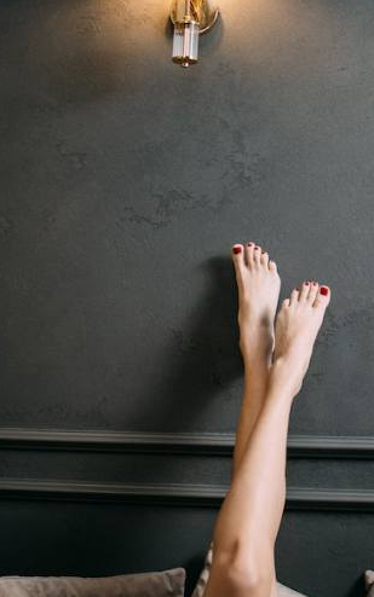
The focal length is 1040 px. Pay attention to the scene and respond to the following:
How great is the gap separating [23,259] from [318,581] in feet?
3.37

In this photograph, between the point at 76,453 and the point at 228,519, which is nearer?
the point at 228,519

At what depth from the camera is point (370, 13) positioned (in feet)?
8.01

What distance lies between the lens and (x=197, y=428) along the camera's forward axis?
2423mm

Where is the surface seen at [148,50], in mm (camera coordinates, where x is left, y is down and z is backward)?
(92, -590, -2468)

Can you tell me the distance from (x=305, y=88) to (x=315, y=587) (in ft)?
3.83

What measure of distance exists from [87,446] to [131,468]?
11 cm

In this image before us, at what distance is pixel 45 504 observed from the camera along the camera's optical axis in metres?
2.45

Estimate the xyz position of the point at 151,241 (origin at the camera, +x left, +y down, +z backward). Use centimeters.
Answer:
(8, -14, -245)

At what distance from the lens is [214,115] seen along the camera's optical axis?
96.5 inches

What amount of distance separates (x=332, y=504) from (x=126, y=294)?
686mm

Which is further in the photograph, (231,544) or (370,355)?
(370,355)

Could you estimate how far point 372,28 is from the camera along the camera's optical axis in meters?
2.44

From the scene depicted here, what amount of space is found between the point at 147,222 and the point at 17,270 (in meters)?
0.33

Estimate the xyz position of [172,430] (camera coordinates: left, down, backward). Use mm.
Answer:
(34, 312, -2429)

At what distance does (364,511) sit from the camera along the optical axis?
2.41 meters

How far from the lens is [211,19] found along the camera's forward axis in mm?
2436

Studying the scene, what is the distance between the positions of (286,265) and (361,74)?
1.57 ft

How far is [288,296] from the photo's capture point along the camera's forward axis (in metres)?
2.43

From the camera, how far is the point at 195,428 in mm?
2422
